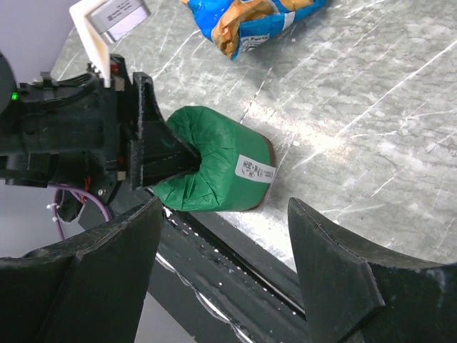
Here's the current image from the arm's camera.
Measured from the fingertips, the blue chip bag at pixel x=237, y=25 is 0.257 m away.
